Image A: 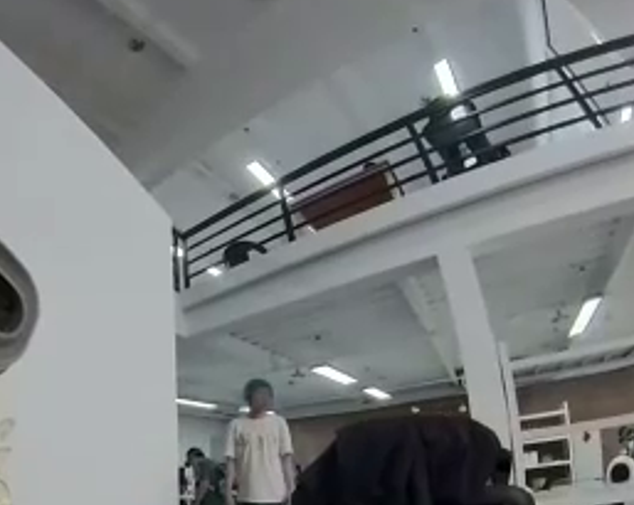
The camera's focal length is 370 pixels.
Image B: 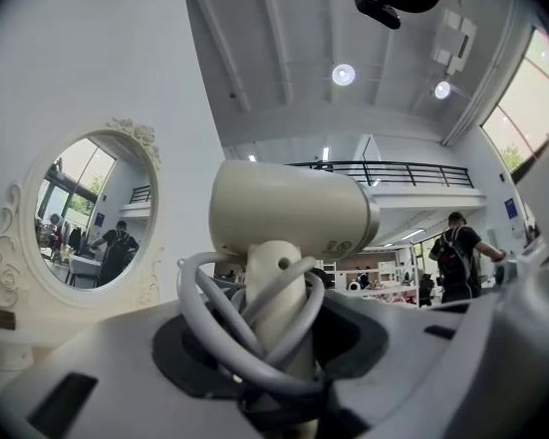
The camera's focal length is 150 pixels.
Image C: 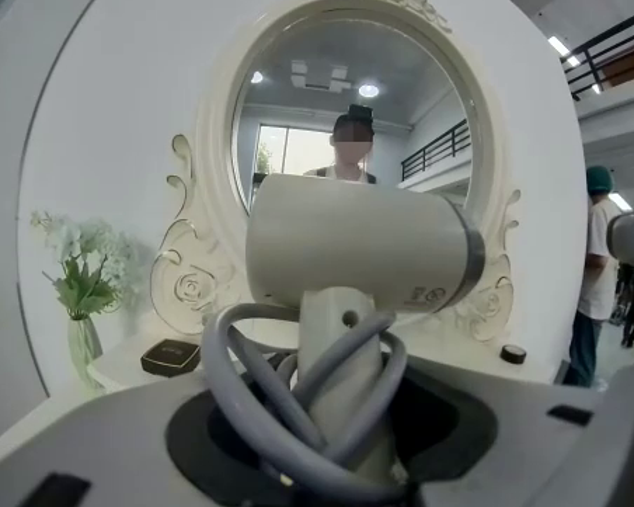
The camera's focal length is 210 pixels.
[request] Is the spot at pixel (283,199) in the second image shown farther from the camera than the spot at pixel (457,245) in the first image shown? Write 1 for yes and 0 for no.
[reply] 0
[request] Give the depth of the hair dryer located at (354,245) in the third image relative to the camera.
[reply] ~0.09 metres
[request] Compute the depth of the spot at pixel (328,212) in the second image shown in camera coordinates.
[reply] ~0.10 metres
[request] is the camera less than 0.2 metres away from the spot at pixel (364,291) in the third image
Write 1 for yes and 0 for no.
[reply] 1
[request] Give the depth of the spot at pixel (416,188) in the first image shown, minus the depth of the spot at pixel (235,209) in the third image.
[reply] 3.19 metres
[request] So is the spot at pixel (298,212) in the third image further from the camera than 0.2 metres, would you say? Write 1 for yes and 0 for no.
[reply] 0
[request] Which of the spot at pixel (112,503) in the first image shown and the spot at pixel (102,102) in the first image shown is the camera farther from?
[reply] the spot at pixel (102,102) in the first image shown
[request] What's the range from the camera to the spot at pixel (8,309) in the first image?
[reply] ~0.13 metres
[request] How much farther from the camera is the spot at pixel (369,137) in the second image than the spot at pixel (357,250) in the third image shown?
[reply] 3.90 metres
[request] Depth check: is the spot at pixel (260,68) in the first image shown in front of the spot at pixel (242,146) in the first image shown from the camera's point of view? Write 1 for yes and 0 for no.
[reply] 1
